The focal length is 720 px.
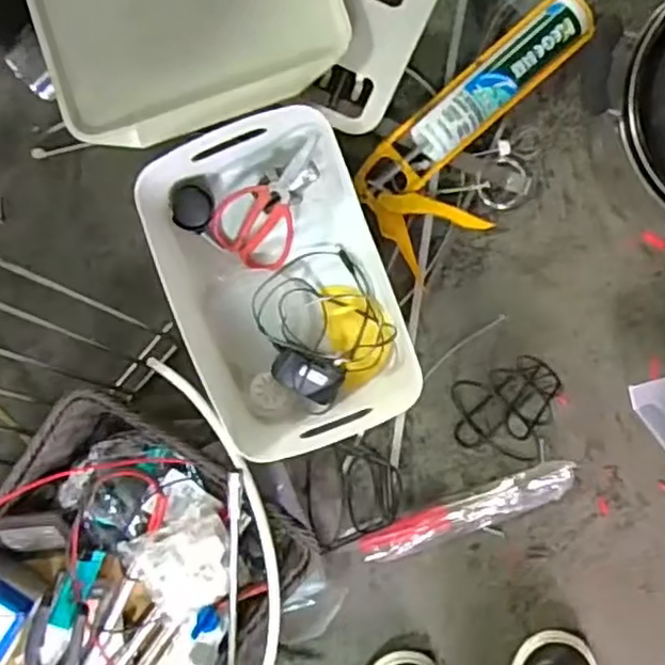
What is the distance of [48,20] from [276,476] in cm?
51.9

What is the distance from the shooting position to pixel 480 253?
2.614 feet

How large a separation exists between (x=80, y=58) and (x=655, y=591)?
0.830m

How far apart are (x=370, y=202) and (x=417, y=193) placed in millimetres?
50

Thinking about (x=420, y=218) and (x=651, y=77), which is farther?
(x=420, y=218)

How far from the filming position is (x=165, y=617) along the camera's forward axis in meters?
0.717

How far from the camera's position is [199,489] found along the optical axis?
28.36 inches

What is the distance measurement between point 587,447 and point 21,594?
61.2 centimetres

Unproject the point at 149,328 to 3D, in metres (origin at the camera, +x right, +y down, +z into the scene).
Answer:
(-0.196, -0.005, 0.773)

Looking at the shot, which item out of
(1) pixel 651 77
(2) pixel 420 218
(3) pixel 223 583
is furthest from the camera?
(2) pixel 420 218

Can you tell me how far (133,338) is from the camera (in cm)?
80.6

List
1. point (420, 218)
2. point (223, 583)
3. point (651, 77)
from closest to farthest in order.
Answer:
point (651, 77) → point (223, 583) → point (420, 218)

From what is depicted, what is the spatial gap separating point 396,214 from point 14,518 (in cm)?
49.0

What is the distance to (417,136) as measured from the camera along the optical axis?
76.2 cm

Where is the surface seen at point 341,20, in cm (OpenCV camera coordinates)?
(0.8, -30.3, 69.6)

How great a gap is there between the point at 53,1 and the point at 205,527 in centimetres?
54.2

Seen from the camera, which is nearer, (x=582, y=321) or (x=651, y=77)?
(x=651, y=77)

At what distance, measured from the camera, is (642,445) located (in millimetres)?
787

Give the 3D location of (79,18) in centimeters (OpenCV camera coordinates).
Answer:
(-25.3, -31.4, 71.6)

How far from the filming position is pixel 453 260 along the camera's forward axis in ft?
2.610

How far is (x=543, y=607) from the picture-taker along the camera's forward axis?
0.804m

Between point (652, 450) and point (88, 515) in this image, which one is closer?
point (88, 515)

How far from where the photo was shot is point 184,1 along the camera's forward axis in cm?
74.7
